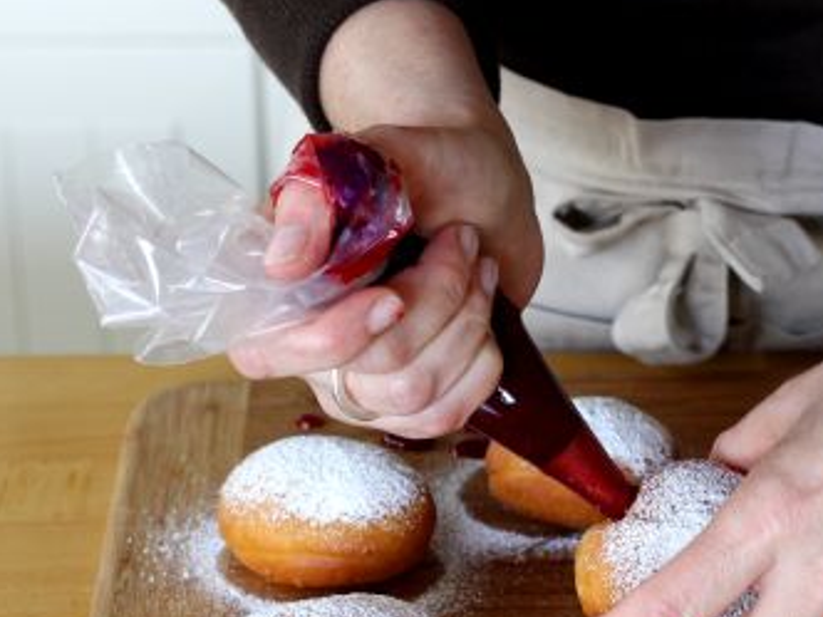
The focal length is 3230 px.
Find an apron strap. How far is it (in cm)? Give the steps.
Position in the image: (687, 266)
Edge pixels: (571, 251), (811, 266)
Apparent span = √((811 − 571)² + (266 − 251)²) = 240 px
Actual span ≈ 9.5 cm
Distance = focal length × actual span / apparent span = 3230 × 9.5 / 240 = 127.9 cm
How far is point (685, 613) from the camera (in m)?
1.038
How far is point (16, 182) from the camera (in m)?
1.646
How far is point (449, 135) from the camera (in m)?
1.095
